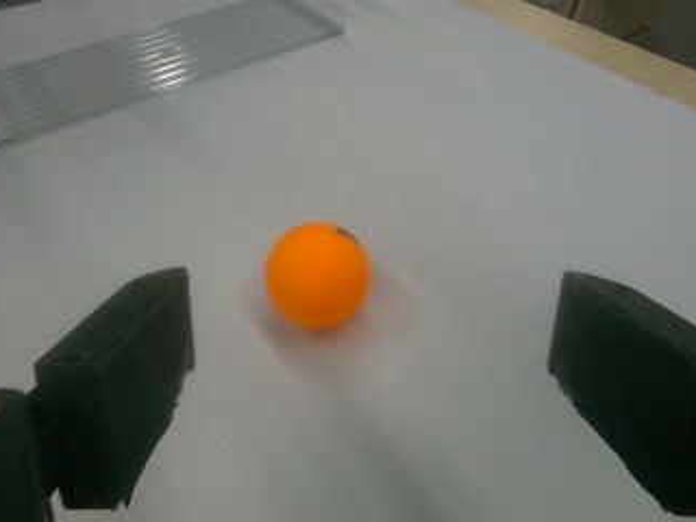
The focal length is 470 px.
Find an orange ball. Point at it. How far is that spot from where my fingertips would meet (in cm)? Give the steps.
Where the fingertips would meet: pixel (365, 288), depth ~ 11.2 cm
Orange ball: pixel (316, 266), depth ~ 16.7 cm
Forward = object depth - fingertip depth = 16.7 - 11.2 = 5.5 cm
Right of the fingertips ~ -1.3 cm
Down from the fingertips ~ -0.5 cm
Total distance = sqrt(forward**2 + right**2 + down**2) = sqrt(5.5**2 + (-1.3)**2 + (-0.5)**2) = 5.7 cm
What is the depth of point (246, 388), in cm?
17.7
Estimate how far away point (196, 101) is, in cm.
29.9
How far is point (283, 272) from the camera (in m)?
0.17
